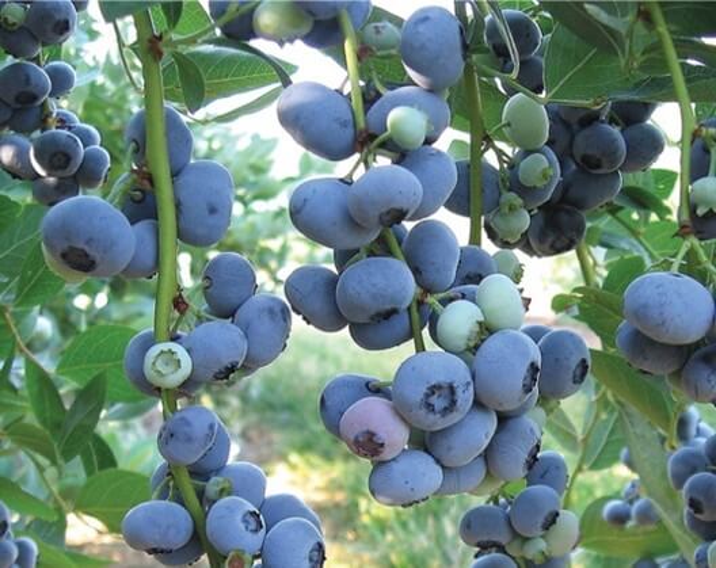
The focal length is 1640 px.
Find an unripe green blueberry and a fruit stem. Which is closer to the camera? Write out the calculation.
Unripe green blueberry: at (525, 122), depth ≈ 35.1 cm
Fruit stem: at (353, 69), depth ≈ 29.6 cm
Comparison: 29.6 < 35.1
Closer: fruit stem
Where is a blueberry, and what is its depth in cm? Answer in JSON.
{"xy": [88, 236], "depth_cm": 30.3}
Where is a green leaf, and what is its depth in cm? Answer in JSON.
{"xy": [621, 536], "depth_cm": 49.0}
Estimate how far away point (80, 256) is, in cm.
30.6
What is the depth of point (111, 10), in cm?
30.6
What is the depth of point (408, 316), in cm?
31.3
